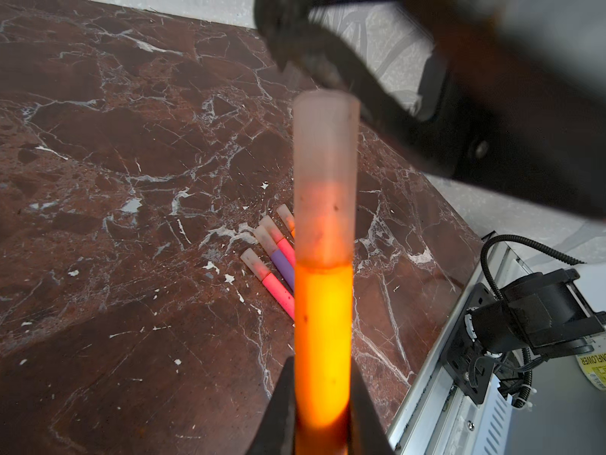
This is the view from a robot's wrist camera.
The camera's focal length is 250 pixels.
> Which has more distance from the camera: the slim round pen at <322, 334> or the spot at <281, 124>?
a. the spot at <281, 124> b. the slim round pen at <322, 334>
a. the spot at <281, 124>
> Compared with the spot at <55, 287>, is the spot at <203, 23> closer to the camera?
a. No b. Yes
a. No
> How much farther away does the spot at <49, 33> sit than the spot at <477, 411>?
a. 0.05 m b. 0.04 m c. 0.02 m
a. 0.05 m
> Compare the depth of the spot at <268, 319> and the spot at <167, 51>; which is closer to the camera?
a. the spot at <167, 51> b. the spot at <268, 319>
b. the spot at <268, 319>
